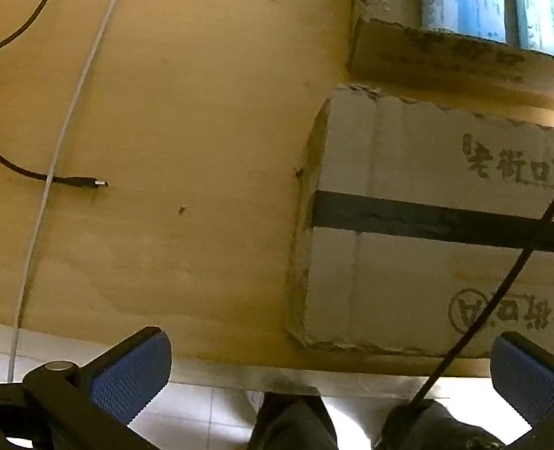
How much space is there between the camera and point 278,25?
1.108ft

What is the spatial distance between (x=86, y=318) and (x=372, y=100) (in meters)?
0.214

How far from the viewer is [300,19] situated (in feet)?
1.113

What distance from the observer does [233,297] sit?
0.311m

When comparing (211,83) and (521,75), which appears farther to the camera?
(211,83)

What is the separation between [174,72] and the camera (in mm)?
330

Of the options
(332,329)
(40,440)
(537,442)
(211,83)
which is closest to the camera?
(537,442)

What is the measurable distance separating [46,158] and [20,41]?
9.7cm

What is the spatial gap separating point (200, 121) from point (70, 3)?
0.143m

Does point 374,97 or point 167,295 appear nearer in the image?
point 374,97

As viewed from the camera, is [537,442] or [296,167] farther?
[296,167]

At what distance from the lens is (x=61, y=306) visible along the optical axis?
1.003 ft

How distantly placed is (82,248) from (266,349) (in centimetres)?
13.2

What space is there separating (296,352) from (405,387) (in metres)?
0.074

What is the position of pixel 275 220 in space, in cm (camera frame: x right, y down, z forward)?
(-0.1, -0.3, 31.9)

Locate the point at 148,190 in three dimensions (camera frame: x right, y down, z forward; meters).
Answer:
(-0.081, -0.021, 0.318)

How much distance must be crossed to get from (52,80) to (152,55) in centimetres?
7.4

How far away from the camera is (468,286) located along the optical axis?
0.235 meters

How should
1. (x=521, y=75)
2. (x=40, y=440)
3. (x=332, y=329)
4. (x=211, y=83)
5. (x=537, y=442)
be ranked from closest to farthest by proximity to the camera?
(x=537, y=442)
(x=40, y=440)
(x=332, y=329)
(x=521, y=75)
(x=211, y=83)

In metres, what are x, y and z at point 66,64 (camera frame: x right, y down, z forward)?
(-0.149, -0.110, 0.328)

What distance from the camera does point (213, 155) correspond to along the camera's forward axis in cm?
32.3

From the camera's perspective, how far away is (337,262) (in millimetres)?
233

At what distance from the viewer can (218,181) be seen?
1.052 ft
